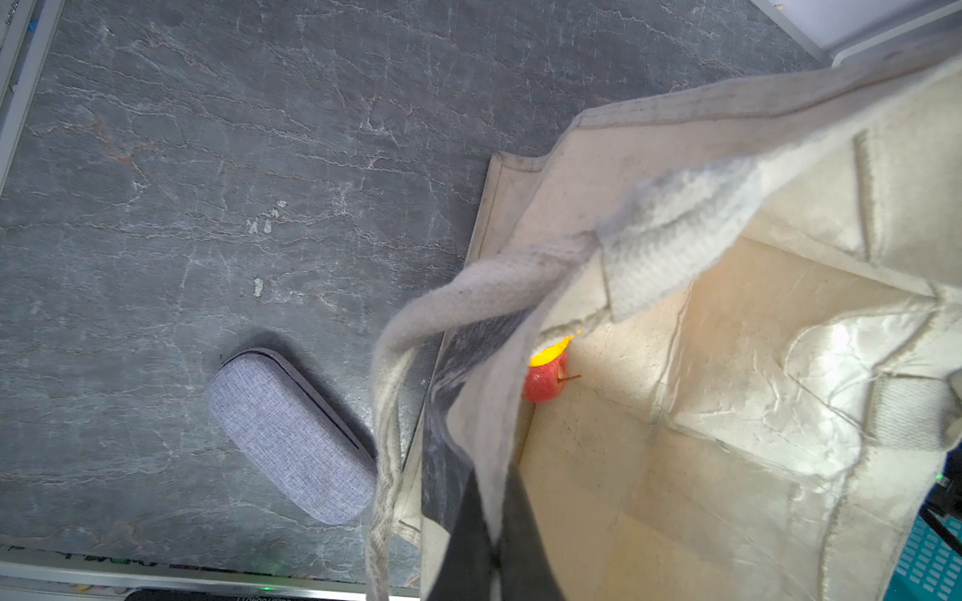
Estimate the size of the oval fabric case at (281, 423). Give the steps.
Physical size ≈ 15.9 cm
Opposite edges: (225, 363), (362, 510)
Size in the image = sqrt((362 - 225)^2 + (510 - 363)^2) = 201 px
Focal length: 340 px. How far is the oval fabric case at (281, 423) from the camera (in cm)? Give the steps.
Depth = focal length * physical size / size in the image = 340 * 15.9 / 201 = 26.9 cm
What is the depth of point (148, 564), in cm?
28.0
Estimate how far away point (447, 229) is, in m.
0.32
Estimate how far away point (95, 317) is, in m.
0.26
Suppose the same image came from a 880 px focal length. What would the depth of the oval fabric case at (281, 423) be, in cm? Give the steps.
Depth = focal length * physical size / size in the image = 880 * 15.9 / 201 = 69.6 cm
